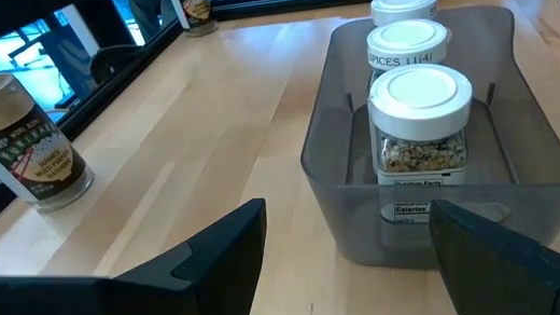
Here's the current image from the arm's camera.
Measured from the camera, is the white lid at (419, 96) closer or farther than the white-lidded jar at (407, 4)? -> Closer.
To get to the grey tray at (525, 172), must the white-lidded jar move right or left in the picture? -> Right.
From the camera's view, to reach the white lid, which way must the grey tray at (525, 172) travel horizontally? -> Left.
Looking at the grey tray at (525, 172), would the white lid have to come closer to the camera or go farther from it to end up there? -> Farther.
